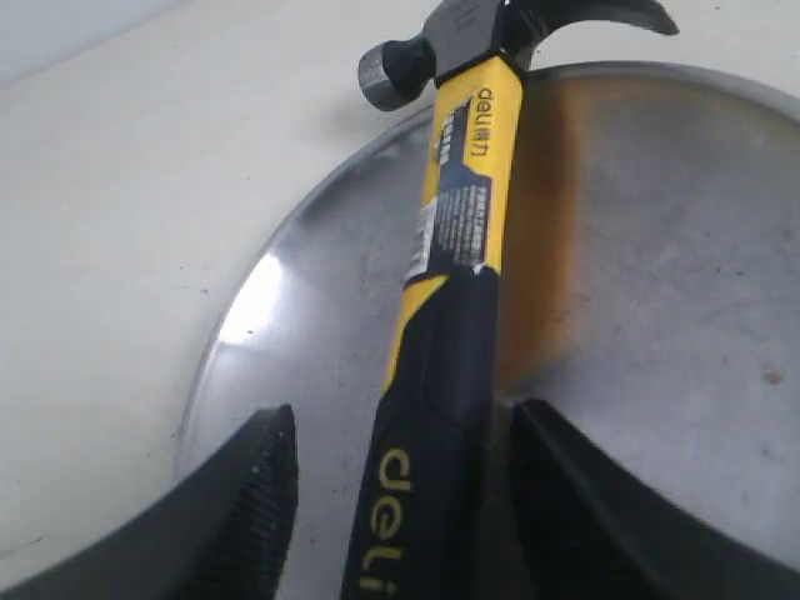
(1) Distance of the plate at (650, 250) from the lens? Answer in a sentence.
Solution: The camera is 156 millimetres from the plate at (650, 250).
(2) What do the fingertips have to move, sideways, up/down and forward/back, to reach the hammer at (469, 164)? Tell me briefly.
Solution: About 17 millimetres right, 46 millimetres up and 51 millimetres forward.
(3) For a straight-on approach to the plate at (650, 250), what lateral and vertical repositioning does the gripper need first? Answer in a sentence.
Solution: I'd say 63 millimetres right and 25 millimetres up.
